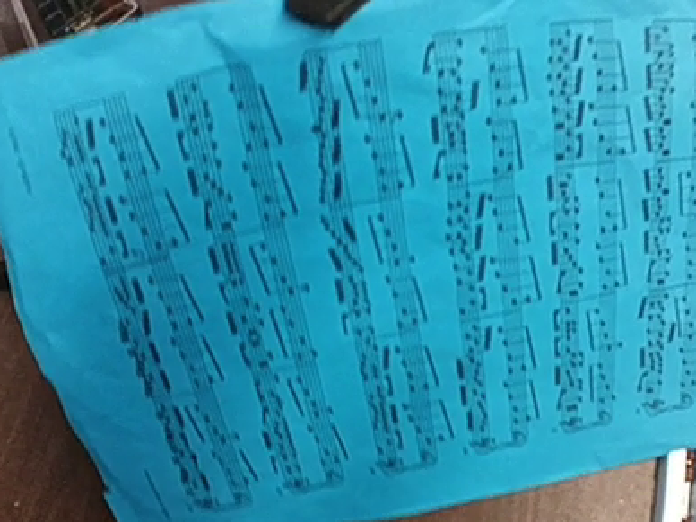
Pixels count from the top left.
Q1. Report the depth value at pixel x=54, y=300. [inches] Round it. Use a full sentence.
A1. Measured from the camera, pixel x=54, y=300 is 7 in away.

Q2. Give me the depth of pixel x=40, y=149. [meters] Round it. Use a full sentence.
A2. Pixel x=40, y=149 is at a depth of 0.17 m.

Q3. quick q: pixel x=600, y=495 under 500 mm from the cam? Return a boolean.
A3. True

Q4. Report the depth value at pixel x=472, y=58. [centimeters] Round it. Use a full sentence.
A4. Seen from the camera, pixel x=472, y=58 lies at a depth of 17 cm.

